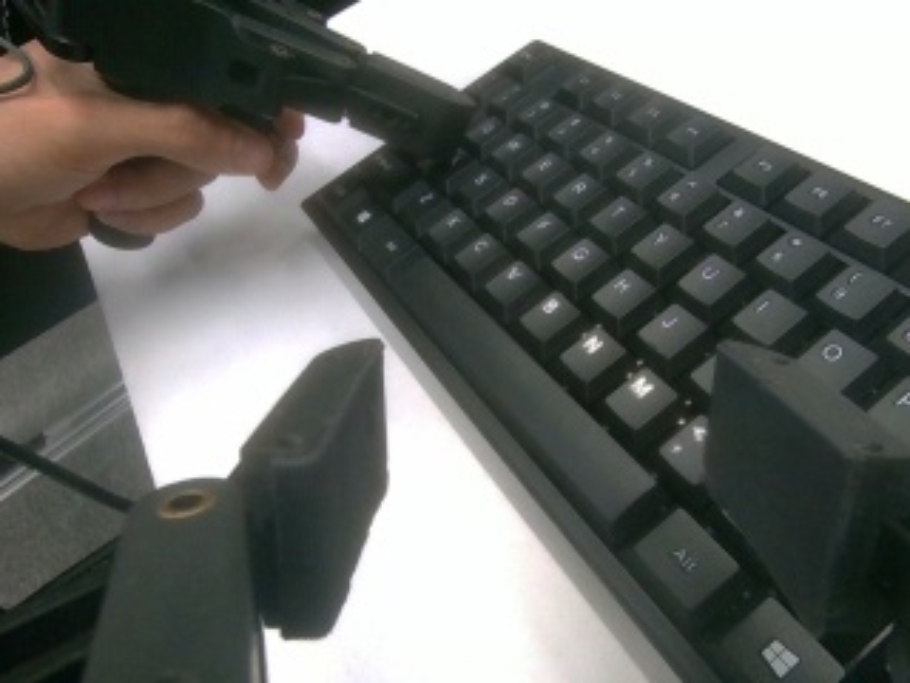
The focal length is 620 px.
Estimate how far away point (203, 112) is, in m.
0.206
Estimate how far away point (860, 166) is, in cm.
20.4
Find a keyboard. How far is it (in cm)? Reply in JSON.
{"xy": [618, 237], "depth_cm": 18.5}
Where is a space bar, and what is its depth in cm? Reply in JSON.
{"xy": [607, 485], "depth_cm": 14.3}
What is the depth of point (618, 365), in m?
0.161
